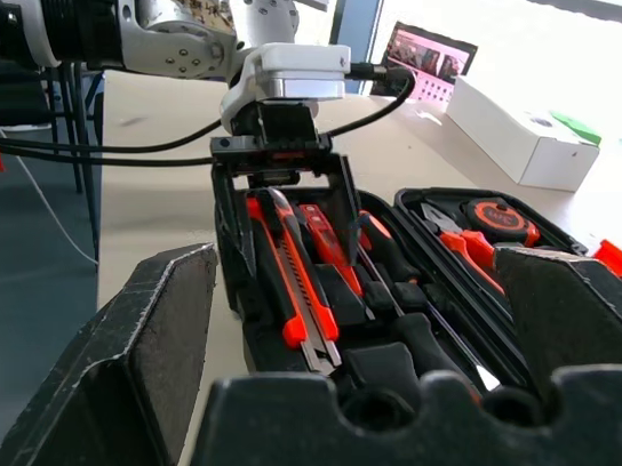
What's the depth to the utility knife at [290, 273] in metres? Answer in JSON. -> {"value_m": 0.263}
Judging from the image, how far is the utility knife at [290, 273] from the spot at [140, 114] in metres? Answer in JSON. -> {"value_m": 0.320}
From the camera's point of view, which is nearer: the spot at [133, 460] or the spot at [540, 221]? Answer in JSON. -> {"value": "spot at [133, 460]"}
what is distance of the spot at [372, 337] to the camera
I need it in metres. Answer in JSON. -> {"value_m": 0.257}
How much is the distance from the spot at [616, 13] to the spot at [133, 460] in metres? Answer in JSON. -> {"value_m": 0.911}
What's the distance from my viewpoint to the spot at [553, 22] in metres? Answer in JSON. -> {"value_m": 0.848}
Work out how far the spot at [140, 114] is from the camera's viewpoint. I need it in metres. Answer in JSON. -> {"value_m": 0.489}
